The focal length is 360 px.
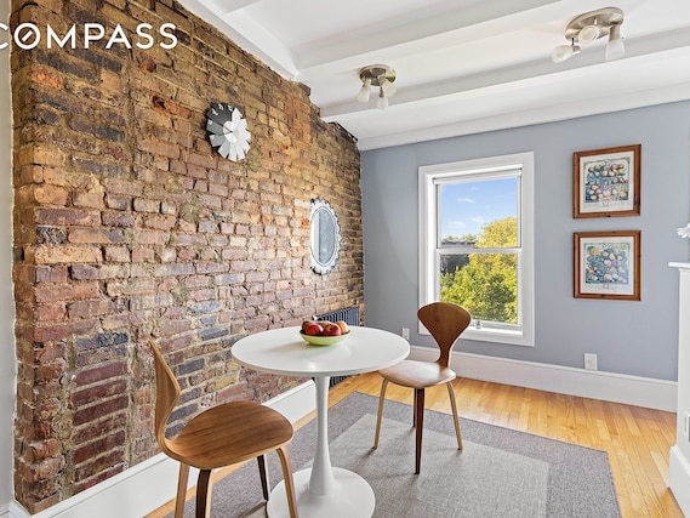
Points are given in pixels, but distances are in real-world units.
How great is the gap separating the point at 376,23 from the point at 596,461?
2894 mm

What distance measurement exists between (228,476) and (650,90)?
3.95 metres

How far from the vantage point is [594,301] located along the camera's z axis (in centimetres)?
298

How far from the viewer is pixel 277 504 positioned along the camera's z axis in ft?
5.68

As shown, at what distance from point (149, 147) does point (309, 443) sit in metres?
1.98

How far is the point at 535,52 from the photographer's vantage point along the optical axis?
2.38 metres

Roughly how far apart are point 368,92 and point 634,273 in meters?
2.53

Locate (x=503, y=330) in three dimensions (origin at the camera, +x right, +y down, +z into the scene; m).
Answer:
(1.54, 0.69, 3.47)

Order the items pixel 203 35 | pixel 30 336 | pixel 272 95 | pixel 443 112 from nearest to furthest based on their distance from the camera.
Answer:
pixel 30 336 → pixel 203 35 → pixel 272 95 → pixel 443 112

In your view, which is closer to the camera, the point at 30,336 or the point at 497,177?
the point at 30,336

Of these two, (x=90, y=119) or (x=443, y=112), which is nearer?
(x=90, y=119)

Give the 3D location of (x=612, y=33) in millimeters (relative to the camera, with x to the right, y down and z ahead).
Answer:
(1507, -1267, 2007)

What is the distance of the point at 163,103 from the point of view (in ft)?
6.15

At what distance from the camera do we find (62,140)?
1.48 meters

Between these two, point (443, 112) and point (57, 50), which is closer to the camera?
point (57, 50)

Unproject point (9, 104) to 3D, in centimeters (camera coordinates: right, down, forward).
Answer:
(-136, -62, 148)

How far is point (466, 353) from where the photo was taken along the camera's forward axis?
3.53 meters

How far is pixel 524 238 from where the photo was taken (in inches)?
128

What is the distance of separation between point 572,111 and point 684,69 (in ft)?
2.26

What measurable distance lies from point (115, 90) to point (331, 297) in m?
2.36

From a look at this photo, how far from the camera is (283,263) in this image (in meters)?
2.73

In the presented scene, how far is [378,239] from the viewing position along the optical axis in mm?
3984

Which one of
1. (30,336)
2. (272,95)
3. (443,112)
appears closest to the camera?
(30,336)
